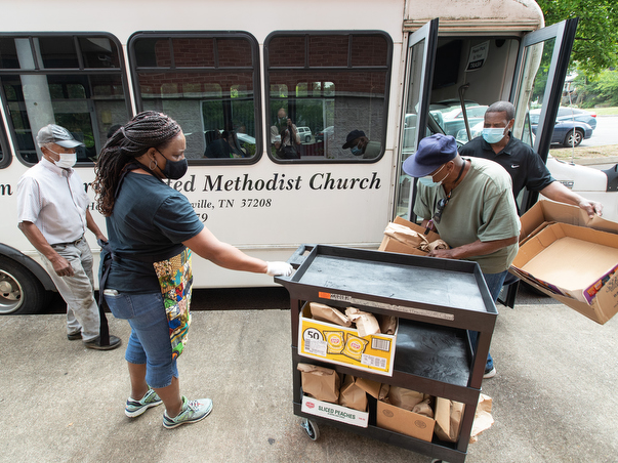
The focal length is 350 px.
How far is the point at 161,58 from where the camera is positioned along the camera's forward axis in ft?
9.42

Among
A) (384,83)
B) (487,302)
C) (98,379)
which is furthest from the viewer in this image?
(384,83)

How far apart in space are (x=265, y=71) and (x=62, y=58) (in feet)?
5.48

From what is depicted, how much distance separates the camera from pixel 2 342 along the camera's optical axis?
9.86 ft

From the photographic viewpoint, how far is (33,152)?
299cm

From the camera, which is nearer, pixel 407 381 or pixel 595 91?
pixel 407 381

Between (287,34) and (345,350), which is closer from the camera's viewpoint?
(345,350)

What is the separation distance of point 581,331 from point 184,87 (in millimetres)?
4090

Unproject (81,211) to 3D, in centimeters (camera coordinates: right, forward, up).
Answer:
(-183, 272, 16)

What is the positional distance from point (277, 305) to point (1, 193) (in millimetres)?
2794

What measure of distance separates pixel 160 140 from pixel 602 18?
10.5m

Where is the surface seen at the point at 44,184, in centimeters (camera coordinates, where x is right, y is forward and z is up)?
(-192, 245, 34)

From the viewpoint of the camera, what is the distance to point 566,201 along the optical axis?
2.67 m

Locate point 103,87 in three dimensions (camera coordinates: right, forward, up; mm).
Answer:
(-1751, 2892, 1224)

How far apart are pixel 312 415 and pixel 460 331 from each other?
1017mm

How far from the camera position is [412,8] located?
2.96 metres

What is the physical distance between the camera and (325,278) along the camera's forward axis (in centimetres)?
187

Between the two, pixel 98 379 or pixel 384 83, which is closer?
pixel 98 379

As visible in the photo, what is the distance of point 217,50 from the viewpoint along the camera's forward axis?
2.88 meters

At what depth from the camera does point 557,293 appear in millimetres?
2249

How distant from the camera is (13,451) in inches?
80.5

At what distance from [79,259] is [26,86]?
1546 mm

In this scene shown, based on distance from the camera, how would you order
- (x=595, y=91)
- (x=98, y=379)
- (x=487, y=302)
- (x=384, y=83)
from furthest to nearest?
(x=595, y=91), (x=384, y=83), (x=98, y=379), (x=487, y=302)
